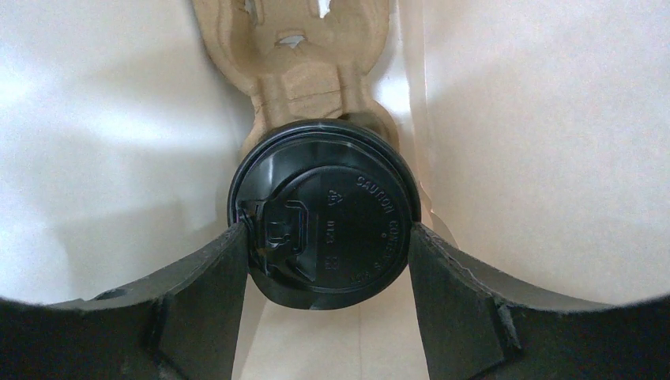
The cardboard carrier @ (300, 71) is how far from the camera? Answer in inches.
I'd say 6.8 inches.
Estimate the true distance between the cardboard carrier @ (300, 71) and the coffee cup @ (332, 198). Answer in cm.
7.4 centimetres
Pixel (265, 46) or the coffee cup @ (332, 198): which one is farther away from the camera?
pixel (265, 46)
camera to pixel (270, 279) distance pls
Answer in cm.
About 15.1 centimetres.
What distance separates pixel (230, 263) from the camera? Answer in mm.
Roughly 111 millimetres from the viewpoint.
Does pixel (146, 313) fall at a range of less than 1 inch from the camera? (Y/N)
N
